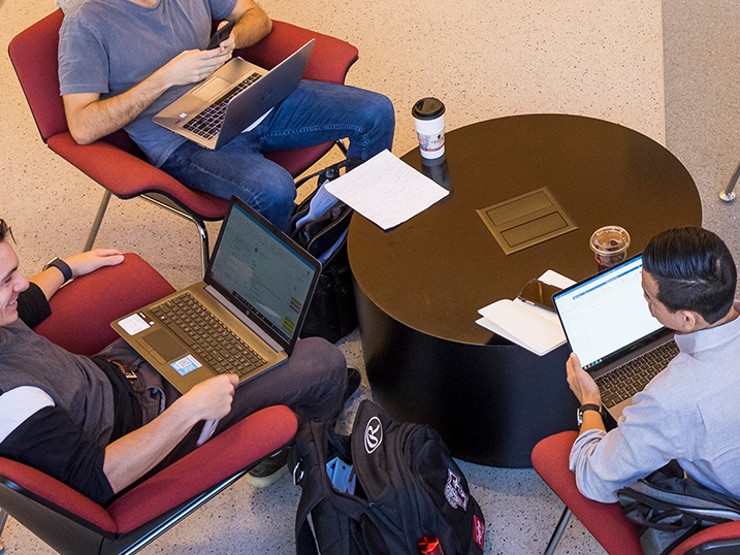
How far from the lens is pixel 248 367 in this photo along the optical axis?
7.70 feet

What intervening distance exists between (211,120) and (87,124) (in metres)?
0.37

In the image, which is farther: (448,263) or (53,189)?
(53,189)

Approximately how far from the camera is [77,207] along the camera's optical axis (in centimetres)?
361

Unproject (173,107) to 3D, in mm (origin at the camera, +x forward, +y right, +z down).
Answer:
(2976, -611, -529)

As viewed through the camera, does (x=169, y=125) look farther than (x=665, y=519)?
Yes

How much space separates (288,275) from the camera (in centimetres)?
230

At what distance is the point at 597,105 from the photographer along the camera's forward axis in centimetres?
374

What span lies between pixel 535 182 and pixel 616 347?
2.16 ft

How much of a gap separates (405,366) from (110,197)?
1560mm

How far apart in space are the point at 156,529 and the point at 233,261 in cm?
70

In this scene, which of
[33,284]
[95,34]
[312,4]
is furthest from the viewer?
[312,4]

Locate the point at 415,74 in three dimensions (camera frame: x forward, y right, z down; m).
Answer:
(4.02, 0.19, -0.86)

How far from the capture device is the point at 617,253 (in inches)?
93.7

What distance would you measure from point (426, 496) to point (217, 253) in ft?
2.73

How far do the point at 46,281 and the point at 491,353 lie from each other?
114 cm

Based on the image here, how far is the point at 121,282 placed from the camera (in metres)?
2.53

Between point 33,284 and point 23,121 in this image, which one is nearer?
point 33,284

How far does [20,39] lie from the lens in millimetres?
2851

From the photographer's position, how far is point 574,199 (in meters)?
2.63

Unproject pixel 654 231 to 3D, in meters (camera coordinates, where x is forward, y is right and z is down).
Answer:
(2.48, 0.74, -0.12)

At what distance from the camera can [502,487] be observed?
102 inches

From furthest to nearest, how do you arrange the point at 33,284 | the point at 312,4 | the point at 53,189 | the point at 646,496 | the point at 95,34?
the point at 312,4
the point at 53,189
the point at 95,34
the point at 33,284
the point at 646,496
